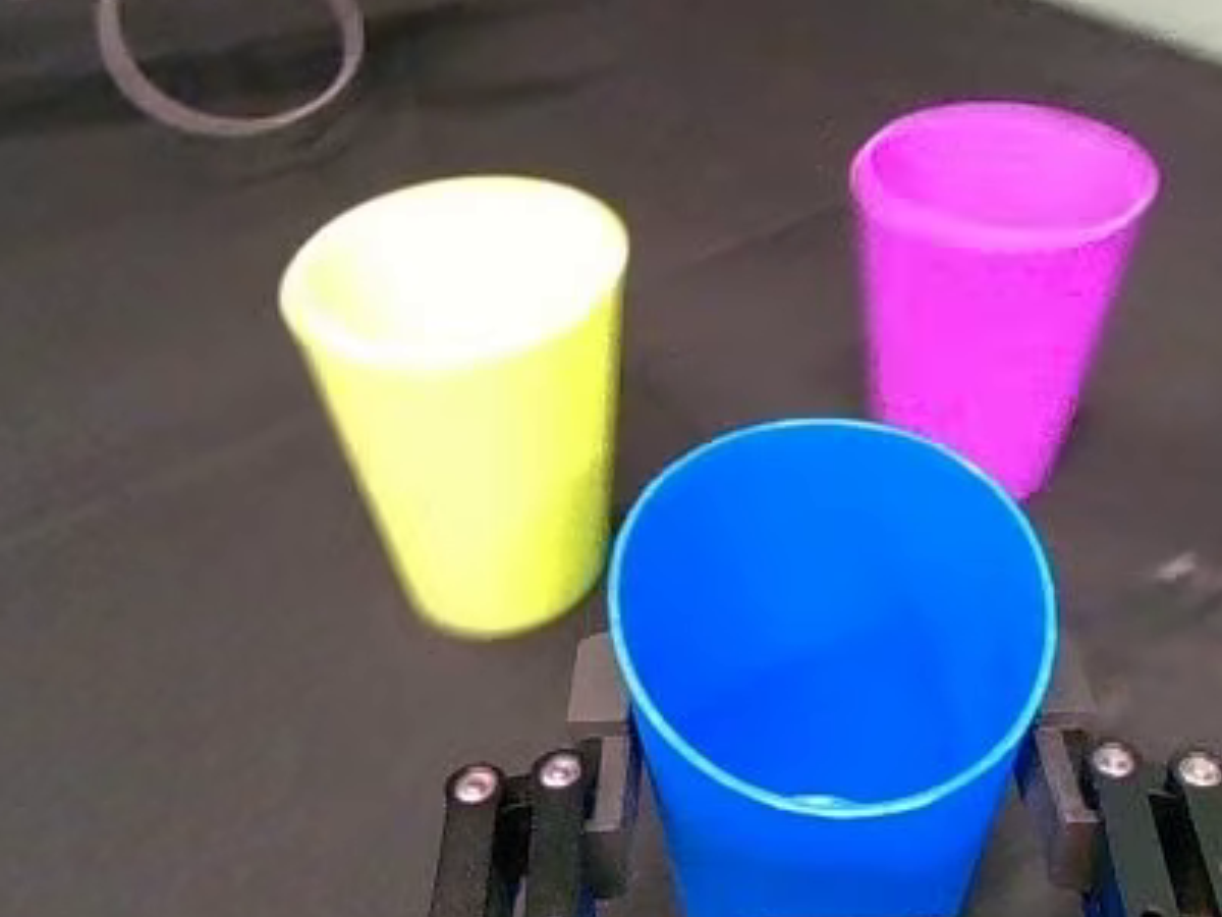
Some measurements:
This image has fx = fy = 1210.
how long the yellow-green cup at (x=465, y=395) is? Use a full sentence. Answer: The true length of the yellow-green cup at (x=465, y=395), not its pixel size, is 9.5 cm.
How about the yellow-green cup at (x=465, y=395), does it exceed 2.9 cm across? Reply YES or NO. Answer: YES.
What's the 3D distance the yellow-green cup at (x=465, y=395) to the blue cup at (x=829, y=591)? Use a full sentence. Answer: The segment joining the yellow-green cup at (x=465, y=395) and the blue cup at (x=829, y=591) has a length of 7.2 cm.
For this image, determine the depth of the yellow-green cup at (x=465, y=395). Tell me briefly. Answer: The yellow-green cup at (x=465, y=395) sits 21.0 cm from the camera.
